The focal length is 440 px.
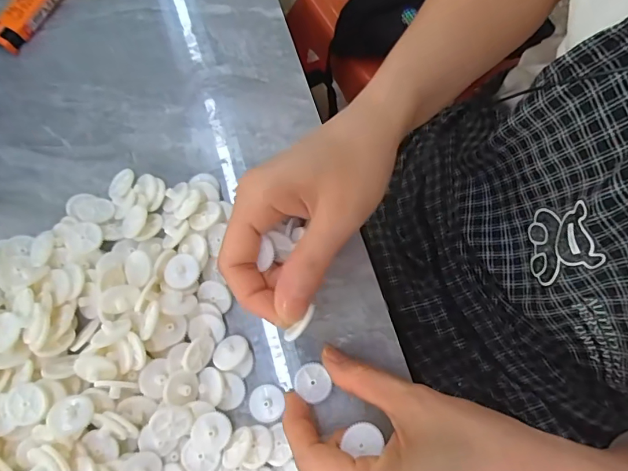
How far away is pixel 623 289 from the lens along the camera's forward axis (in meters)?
0.234

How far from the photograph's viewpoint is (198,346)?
0.827 ft

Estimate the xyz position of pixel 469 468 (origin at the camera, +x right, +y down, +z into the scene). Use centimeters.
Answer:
(6.7, 10.1, 19.0)

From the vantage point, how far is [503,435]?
0.201m

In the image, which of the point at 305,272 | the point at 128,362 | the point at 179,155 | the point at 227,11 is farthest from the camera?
the point at 227,11

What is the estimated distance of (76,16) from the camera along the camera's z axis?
1.108 feet

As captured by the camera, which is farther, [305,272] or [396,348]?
[396,348]

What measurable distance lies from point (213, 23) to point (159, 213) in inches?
6.10

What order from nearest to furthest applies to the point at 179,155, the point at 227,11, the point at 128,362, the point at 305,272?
1. the point at 305,272
2. the point at 128,362
3. the point at 179,155
4. the point at 227,11

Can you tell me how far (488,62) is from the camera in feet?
1.033

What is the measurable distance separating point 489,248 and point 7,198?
1.104ft

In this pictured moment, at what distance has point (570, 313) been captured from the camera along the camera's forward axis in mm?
265

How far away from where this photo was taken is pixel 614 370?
0.251 metres

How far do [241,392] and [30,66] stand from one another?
11.22 inches

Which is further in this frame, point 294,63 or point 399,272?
point 399,272

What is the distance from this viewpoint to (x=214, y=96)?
12.33 inches

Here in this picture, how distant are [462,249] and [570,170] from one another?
0.377 feet

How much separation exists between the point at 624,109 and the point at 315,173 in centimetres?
14.5

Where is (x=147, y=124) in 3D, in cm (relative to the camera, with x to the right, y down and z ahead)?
(-11.8, -7.9, 31.1)

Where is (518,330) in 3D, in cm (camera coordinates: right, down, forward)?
(14.6, 6.7, 31.1)

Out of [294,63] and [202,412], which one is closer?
[202,412]

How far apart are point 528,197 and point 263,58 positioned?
20.7cm

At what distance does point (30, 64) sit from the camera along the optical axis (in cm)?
32.7
